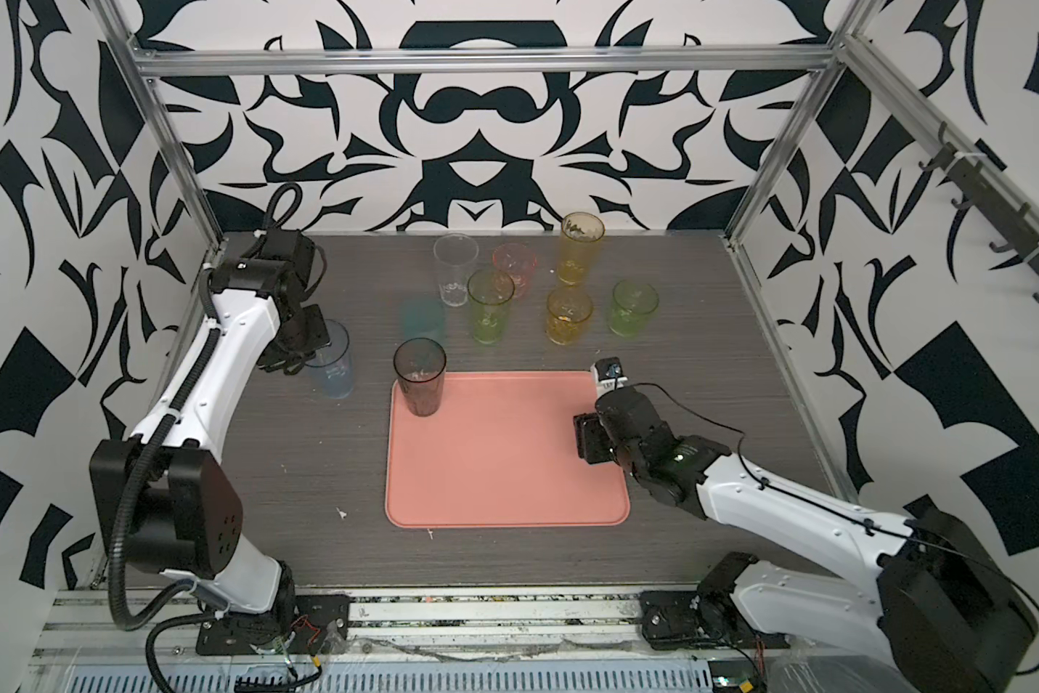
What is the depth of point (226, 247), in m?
1.24
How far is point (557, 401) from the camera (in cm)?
97.8
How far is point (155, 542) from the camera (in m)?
0.44
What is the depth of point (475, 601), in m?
0.79
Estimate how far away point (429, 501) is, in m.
0.86
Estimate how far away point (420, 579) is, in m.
0.80
